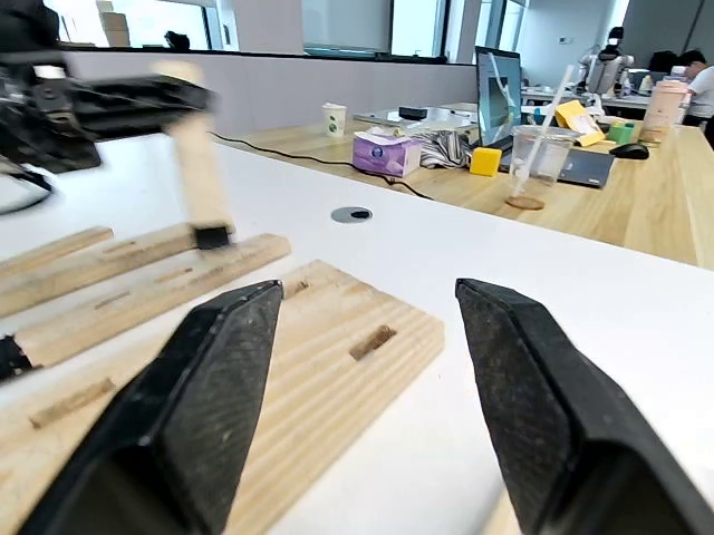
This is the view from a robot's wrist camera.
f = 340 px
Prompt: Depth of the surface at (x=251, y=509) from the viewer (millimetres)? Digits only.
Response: 148

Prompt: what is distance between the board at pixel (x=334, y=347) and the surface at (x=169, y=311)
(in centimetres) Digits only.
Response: 16.8

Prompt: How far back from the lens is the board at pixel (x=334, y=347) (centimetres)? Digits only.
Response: 22.2

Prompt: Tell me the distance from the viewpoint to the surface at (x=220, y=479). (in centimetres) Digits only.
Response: 6.6

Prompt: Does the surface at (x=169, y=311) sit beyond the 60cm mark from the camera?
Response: no

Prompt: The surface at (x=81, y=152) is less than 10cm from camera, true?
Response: no

